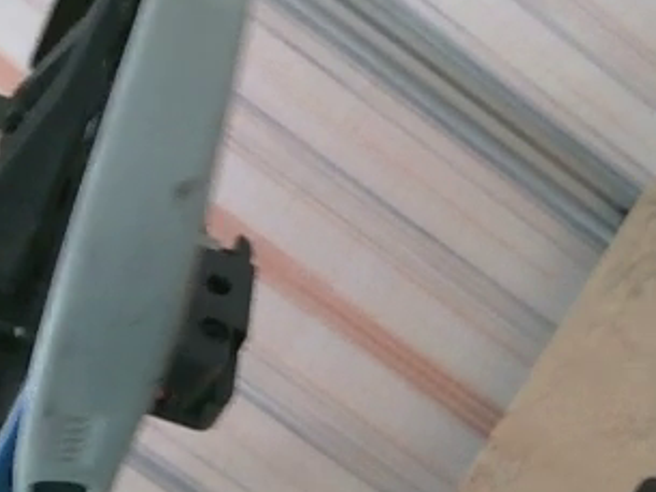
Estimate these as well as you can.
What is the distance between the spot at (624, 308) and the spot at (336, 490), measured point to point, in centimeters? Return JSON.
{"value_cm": 31.6}
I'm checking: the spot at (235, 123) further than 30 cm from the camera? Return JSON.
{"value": true}
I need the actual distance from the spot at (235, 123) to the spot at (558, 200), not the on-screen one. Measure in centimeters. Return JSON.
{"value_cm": 34.3}
